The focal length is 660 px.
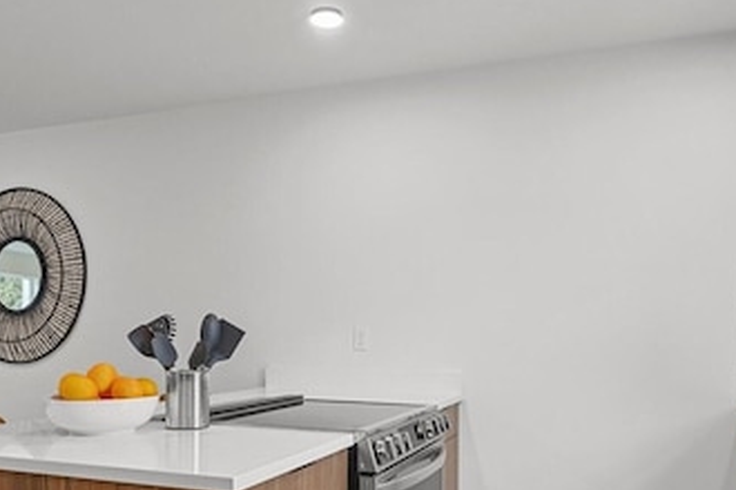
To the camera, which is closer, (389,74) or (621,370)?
(621,370)

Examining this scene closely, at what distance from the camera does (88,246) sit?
152 inches

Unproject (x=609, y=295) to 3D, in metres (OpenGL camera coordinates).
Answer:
(1.02, -0.22, -2.80)

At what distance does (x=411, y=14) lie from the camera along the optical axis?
2666mm

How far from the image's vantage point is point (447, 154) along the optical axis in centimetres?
313

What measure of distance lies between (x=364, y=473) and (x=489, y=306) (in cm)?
141

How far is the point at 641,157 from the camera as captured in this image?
9.32 feet

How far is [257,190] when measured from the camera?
3509 mm

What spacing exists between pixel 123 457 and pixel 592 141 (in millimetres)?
2325

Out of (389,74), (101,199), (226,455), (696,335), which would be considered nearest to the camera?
(226,455)

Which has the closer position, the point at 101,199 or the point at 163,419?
the point at 163,419

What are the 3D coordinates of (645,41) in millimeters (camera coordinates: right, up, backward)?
(1149, 823, -2883)

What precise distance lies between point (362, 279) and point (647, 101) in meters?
1.45

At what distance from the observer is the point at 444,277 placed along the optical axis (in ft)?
10.0

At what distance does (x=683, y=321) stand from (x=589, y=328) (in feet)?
1.20

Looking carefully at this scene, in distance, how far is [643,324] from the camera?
2739 millimetres

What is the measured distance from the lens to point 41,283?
396 cm

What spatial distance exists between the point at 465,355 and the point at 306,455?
5.27 ft

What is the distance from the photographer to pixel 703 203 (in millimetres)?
2732

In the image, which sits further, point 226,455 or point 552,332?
point 552,332

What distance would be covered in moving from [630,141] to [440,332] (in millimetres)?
1143

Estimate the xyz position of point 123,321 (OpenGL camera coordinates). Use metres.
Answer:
(-1.38, -0.45, -3.73)

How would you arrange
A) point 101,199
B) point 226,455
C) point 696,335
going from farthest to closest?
1. point 101,199
2. point 696,335
3. point 226,455
